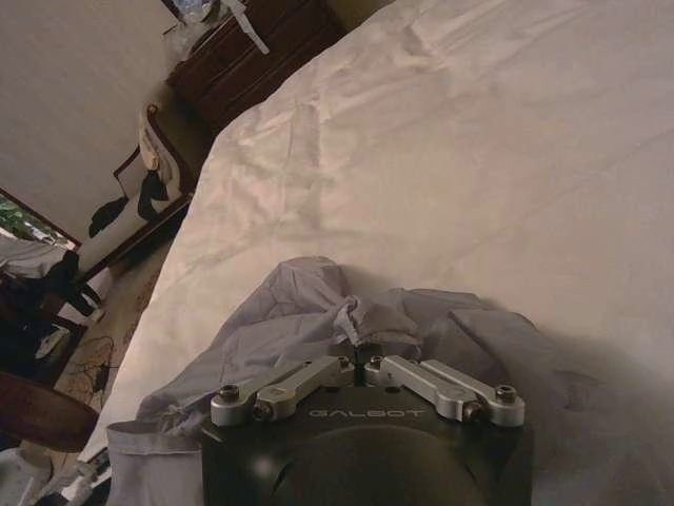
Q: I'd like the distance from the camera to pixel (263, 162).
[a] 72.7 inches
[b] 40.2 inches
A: b
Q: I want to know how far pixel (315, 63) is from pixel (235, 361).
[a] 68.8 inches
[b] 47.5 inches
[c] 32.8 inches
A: b
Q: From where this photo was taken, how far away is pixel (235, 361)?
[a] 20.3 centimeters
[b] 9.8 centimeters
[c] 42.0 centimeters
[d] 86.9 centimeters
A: c
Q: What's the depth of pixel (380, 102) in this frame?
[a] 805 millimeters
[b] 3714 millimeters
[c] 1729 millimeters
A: a
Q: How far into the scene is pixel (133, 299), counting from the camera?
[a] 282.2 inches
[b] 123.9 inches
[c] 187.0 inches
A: b
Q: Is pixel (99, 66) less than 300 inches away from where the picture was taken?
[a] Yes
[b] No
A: a
